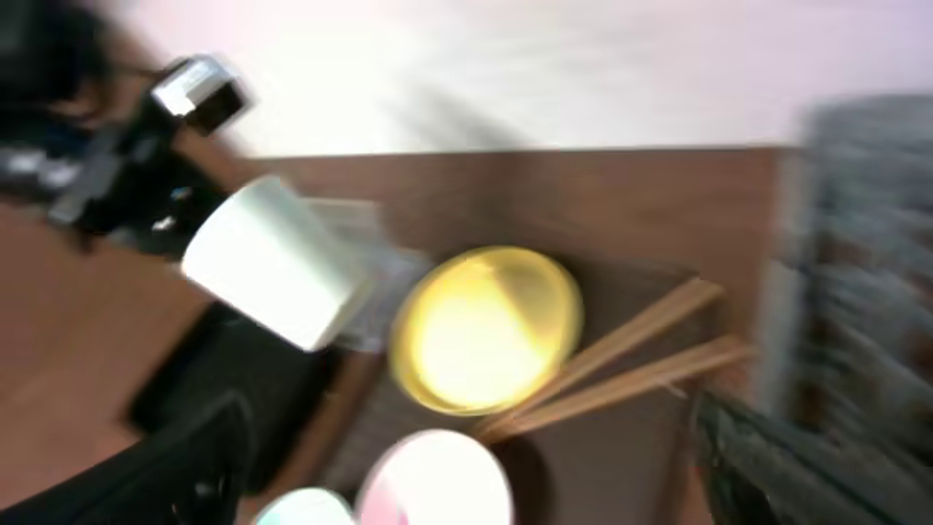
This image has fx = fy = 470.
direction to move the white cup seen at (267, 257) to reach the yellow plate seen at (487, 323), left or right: right
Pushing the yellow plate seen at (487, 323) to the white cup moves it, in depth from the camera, closer
